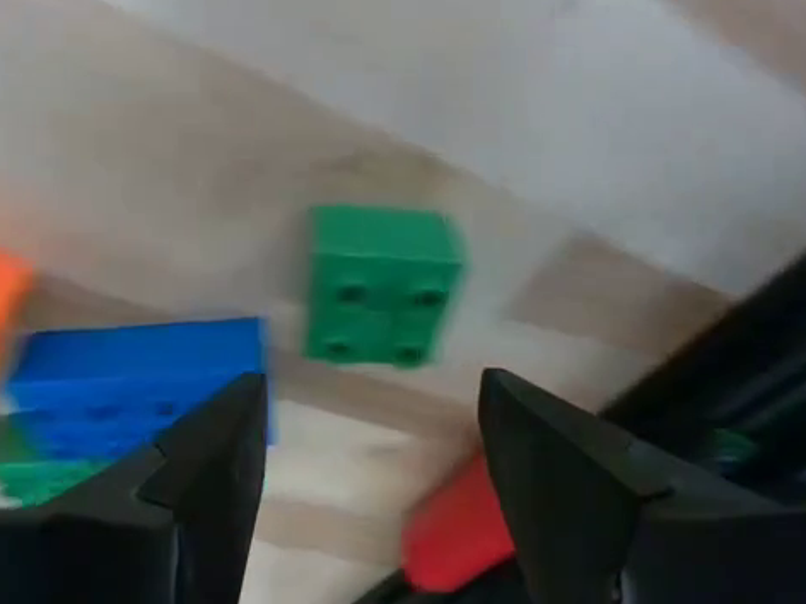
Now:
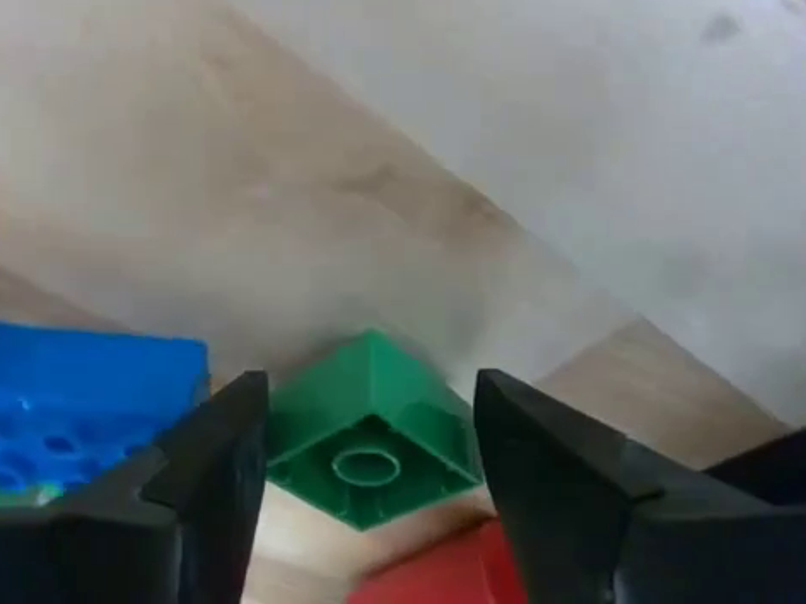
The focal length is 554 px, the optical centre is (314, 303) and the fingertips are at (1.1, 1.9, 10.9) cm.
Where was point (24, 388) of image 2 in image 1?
[133, 372]
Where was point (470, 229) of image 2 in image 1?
[436, 184]
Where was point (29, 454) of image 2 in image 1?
[144, 424]
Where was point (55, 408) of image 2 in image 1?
[160, 383]
